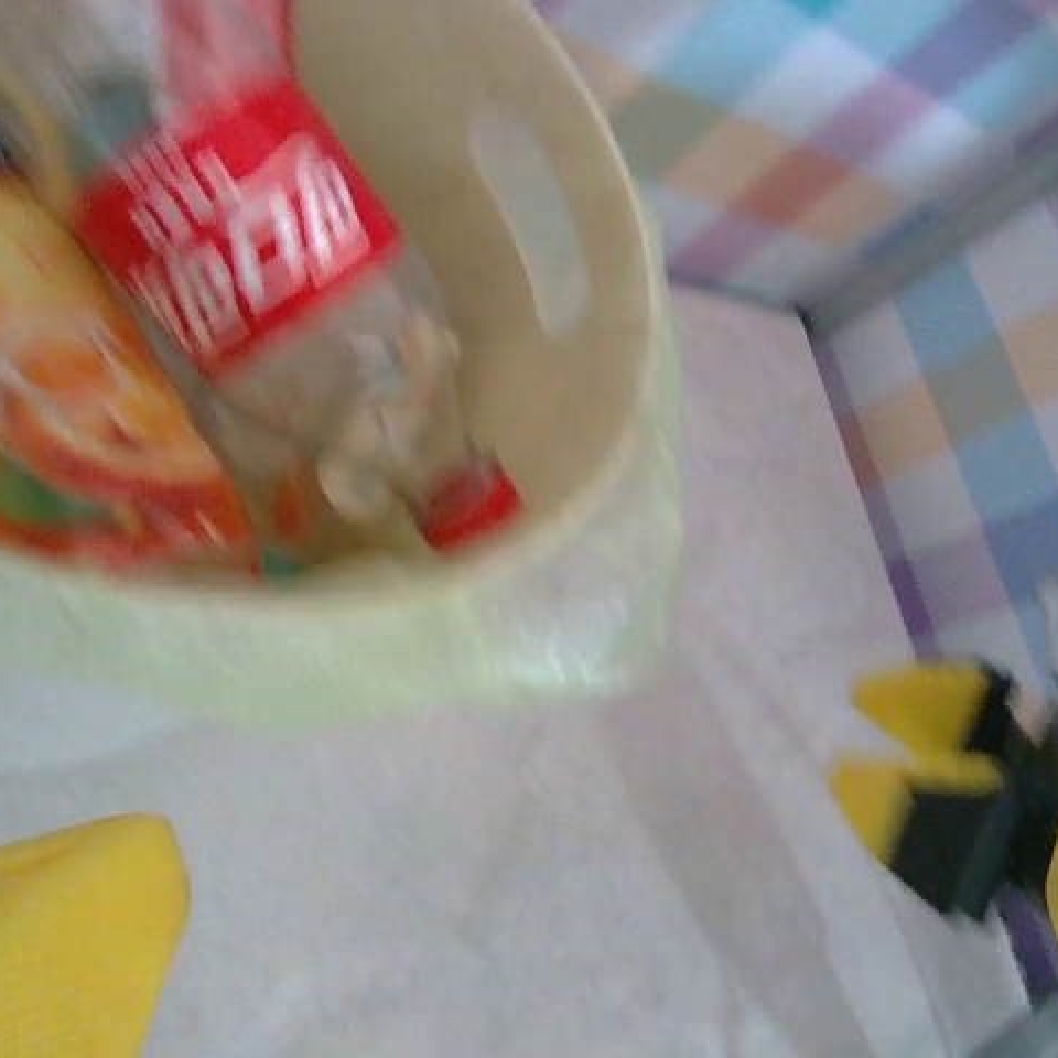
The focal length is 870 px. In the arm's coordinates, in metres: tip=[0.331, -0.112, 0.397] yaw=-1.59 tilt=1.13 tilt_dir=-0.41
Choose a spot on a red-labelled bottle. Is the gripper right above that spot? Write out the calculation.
Red-labelled bottle: pixel (254, 217)
Spot straight below the gripper: (33, 994)
Error right in the image: about -0.044 m, ignoring height (the point only appears right of the landing spot because of the viewpoint)
Error up in the image: about 0.134 m
Image right, in the arm's axes = (cos(yaw), sin(yaw)) = (cos(-1.59), sin(-1.59)) = (-0.019, -1.000)
Image up, in the arm's axes = (-sin(yaw), cos(yaw)) = (1.000, -0.019)
Move = error right * image right + error up * image up = -0.044 * (-0.019, -1.000) + 0.134 * (1.000, -0.019) = (0.135, 0.041) m
Target = tip + move = (0.331, -0.112) + (0.135, 0.041) = (0.466, -0.071) m
Distance to move = sqrt(0.135^2 + 0.041^2) = 0.141 m
Lined up (within 0.02 m)? 0.141 >= 0.02, so no
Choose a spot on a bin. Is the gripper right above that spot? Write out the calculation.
Bin: pixel (580, 441)
Spot straight below the gripper: (33, 994)
Error right in the image: about 0.061 m
Error up in the image: about 0.136 m
Image right, in the arm's axes = (cos(yaw), sin(yaw)) = (cos(-1.59), sin(-1.59)) = (-0.019, -1.000)
Image up, in the arm's axes = (-sin(yaw), cos(yaw)) = (1.000, -0.019)
Move = error right * image right + error up * image up = 0.061 * (-0.019, -1.000) + 0.136 * (1.000, -0.019) = (0.135, -0.064) m
Target = tip + move = (0.331, -0.112) + (0.135, -0.064) = (0.466, -0.176) m
Distance to move = sqrt(0.135^2 + (-0.064)^2) = 0.149 m
Lined up (within 0.02 m)? 0.149 >= 0.02, so no
